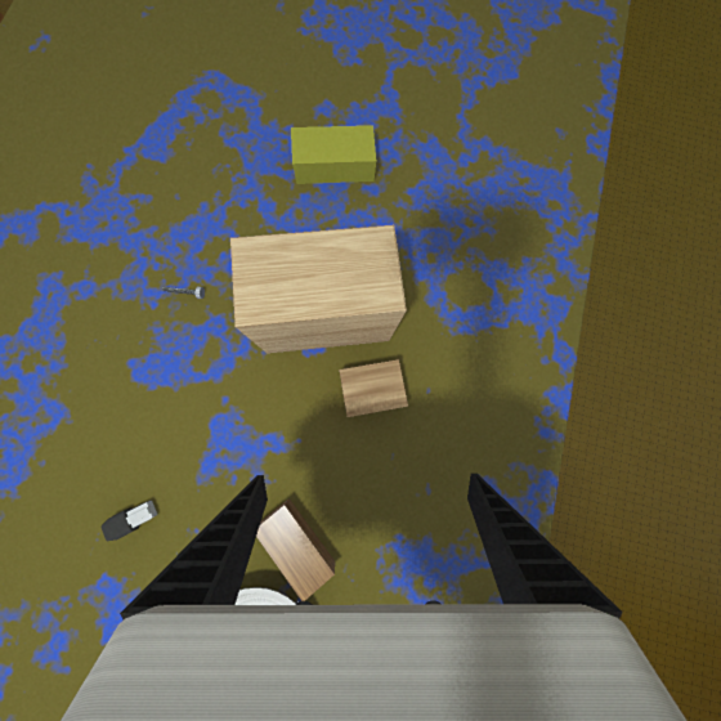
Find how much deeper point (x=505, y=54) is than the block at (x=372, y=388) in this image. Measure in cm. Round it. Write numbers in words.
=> eight centimetres
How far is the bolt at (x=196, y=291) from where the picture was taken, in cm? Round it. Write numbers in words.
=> twenty-seven centimetres
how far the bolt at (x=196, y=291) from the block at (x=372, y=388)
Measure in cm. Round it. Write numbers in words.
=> sixteen centimetres
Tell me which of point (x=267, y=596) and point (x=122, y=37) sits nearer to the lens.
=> point (x=267, y=596)
